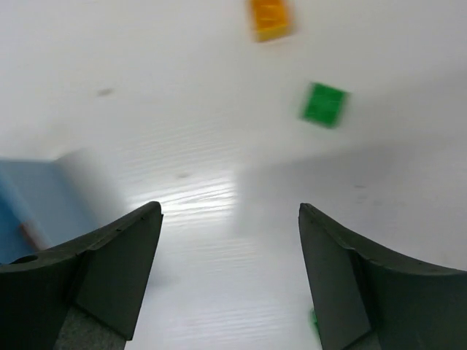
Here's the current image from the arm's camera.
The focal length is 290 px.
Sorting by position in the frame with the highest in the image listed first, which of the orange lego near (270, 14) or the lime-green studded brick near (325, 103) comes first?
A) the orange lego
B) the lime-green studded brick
A) the orange lego
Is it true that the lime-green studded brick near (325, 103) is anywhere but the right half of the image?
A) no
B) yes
A) no
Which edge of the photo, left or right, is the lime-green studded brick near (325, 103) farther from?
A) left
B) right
A) left
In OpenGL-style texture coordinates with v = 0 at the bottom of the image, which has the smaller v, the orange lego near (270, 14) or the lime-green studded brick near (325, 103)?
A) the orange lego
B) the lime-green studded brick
B) the lime-green studded brick
